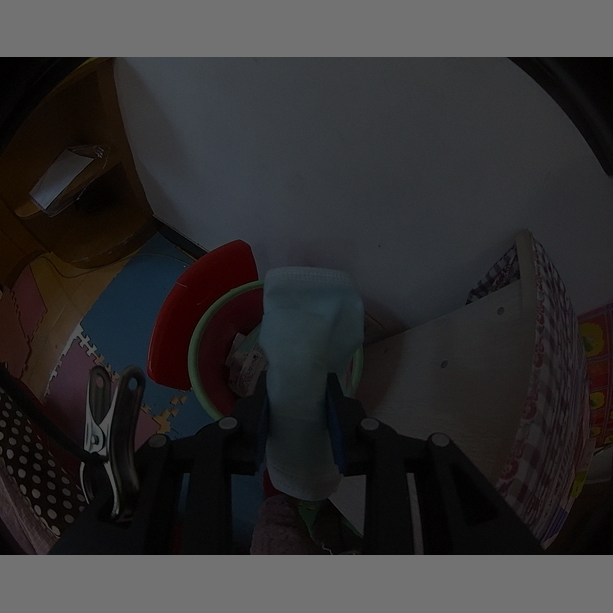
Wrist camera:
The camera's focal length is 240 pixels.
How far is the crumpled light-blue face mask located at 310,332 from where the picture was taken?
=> 11 centimeters.
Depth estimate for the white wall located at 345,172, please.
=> 27 centimeters.
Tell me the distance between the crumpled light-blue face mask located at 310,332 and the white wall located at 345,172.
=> 26 centimeters.
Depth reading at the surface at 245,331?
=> 46 centimeters.
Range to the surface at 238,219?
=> 49 centimeters.
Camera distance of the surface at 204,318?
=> 33 centimeters.
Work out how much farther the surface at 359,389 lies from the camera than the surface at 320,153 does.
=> 22 centimeters.
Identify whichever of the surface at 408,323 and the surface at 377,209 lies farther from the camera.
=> The surface at 408,323.
